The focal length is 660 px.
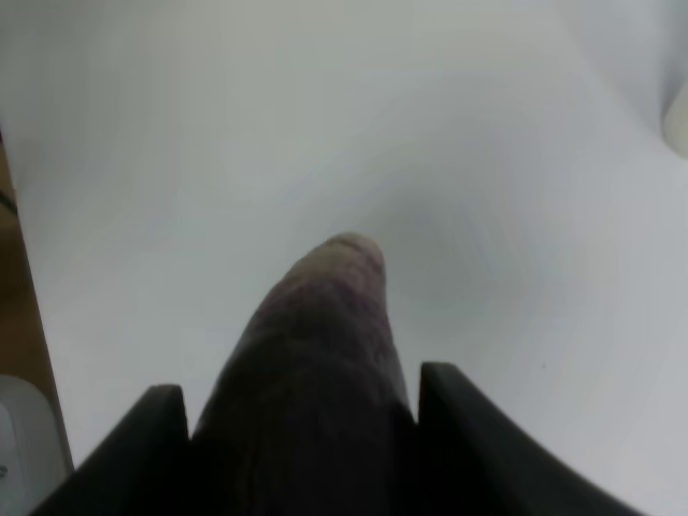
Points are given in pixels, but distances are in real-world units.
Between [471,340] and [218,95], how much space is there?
250mm

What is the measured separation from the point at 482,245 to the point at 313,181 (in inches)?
4.70

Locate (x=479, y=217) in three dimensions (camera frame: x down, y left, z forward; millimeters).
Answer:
(-35, -83, 422)

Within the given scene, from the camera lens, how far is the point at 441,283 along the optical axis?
15.98 inches

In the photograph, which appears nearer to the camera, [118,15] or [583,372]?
[583,372]

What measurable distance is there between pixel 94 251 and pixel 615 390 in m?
0.331

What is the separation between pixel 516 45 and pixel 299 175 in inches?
7.08

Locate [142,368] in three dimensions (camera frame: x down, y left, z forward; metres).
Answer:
(0.058, 0.124, 0.397)

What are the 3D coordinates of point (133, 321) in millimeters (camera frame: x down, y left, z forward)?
(31, 134, 410)

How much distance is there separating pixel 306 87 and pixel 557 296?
0.226m

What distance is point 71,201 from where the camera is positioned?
448 millimetres

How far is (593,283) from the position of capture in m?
0.400

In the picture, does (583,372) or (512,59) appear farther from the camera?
(512,59)

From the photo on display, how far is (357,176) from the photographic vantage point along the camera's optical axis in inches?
17.33

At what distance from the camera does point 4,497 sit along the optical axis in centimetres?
69.0

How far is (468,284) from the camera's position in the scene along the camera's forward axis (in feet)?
1.327

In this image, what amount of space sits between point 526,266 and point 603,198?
6.9 cm

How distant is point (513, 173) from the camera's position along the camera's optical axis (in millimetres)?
433

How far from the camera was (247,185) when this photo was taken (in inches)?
17.46

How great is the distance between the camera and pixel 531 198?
1.395ft
